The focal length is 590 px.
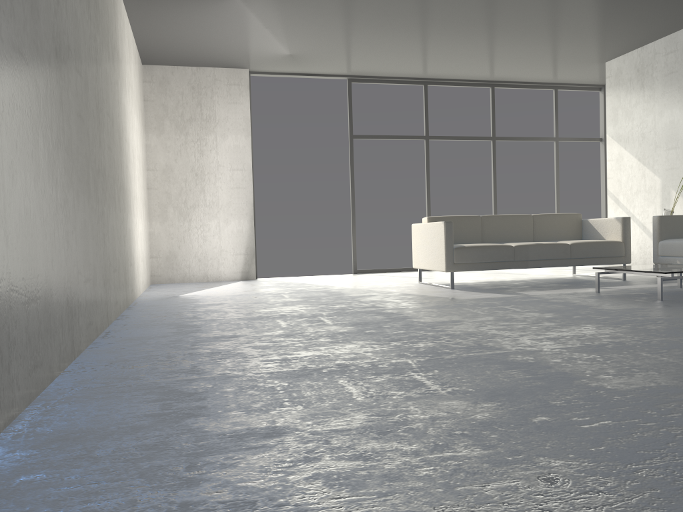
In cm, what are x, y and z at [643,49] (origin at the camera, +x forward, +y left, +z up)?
(656, -335, 230)

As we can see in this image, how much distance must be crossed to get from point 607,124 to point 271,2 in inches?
174

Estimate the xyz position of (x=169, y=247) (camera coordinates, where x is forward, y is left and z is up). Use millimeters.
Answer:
(6824, 1989, 104)

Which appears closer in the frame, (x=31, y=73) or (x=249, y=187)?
(x=31, y=73)

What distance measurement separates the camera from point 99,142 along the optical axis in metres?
3.39

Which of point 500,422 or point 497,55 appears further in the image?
point 497,55

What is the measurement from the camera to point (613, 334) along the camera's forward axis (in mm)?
2722

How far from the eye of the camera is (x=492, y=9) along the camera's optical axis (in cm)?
536

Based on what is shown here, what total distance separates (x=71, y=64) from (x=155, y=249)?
4.32 metres

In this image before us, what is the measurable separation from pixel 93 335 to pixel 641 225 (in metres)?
5.99

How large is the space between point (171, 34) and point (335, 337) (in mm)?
4169

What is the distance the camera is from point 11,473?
4.16 ft

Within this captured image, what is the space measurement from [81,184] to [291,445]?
1.96m

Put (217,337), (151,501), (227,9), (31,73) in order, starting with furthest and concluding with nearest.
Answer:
(227,9)
(217,337)
(31,73)
(151,501)

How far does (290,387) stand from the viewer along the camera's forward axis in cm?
192

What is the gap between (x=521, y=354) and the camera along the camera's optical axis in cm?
234

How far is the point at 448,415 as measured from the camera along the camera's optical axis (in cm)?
159

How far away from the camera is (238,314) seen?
152 inches

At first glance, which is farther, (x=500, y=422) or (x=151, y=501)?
(x=500, y=422)

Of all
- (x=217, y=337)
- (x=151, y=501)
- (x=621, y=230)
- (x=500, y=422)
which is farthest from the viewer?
(x=621, y=230)

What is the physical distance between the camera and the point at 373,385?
1.93m

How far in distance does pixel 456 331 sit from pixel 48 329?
1.81m

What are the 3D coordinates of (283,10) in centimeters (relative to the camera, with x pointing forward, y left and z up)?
(523, 52, 217)
